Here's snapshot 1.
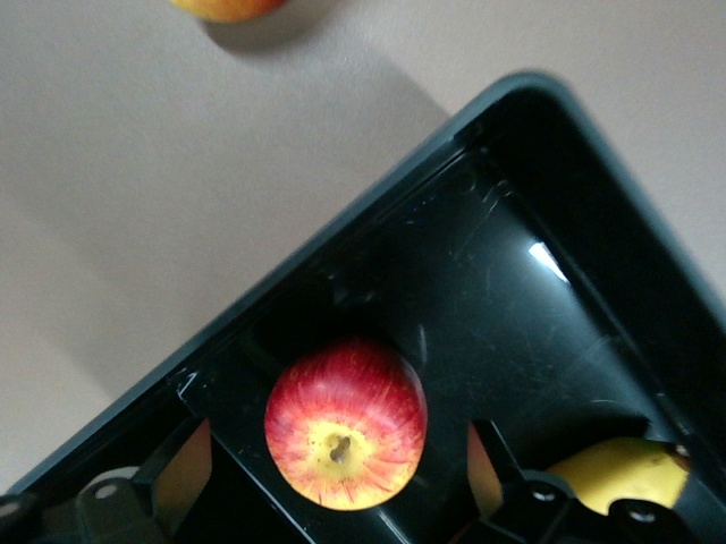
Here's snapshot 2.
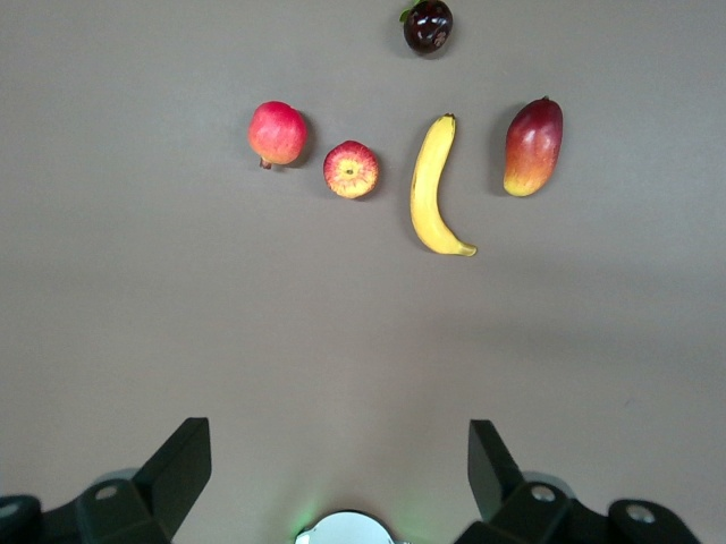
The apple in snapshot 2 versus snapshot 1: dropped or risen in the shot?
risen
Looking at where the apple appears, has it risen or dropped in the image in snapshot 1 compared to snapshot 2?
dropped
